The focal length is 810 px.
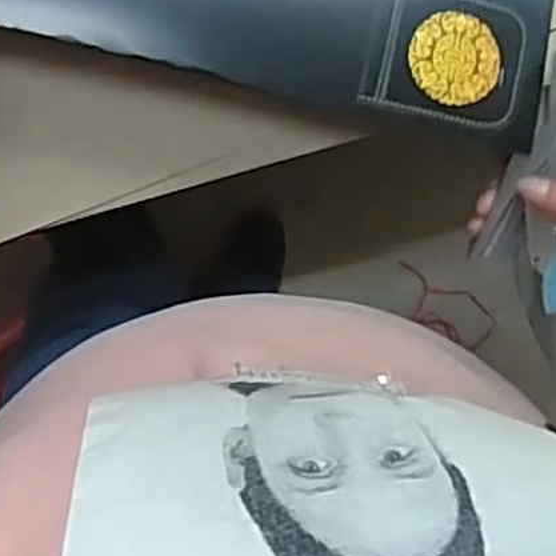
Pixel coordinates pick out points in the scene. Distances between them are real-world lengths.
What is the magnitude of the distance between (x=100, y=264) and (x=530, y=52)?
1.751ft

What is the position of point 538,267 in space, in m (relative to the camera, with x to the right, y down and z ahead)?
(0.148, -0.008, 0.477)

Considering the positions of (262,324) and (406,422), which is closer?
(406,422)

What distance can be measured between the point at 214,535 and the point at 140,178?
0.342m

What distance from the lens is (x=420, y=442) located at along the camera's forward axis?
9.62 inches

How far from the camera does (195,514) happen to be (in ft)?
0.663

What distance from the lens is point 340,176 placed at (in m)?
1.368

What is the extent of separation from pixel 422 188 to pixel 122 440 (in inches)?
46.61

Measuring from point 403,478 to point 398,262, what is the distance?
118.6 cm

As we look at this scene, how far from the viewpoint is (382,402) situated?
0.850ft

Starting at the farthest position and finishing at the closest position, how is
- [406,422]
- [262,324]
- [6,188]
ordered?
[6,188] > [262,324] > [406,422]

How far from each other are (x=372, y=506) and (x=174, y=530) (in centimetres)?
5.7

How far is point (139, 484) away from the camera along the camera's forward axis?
0.674 feet

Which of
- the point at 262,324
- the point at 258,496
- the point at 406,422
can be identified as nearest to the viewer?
the point at 258,496

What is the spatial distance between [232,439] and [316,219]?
1185 mm

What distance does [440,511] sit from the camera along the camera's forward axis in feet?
0.746

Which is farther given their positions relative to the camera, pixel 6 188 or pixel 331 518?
pixel 6 188

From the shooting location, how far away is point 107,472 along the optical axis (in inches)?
8.13

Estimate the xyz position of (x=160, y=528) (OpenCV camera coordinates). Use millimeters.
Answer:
(-28, 58, 198)

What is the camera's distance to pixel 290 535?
20.5 cm

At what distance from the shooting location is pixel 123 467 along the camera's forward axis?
208 mm

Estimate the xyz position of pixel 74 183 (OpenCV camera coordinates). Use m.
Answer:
(-0.130, -0.060, 0.501)
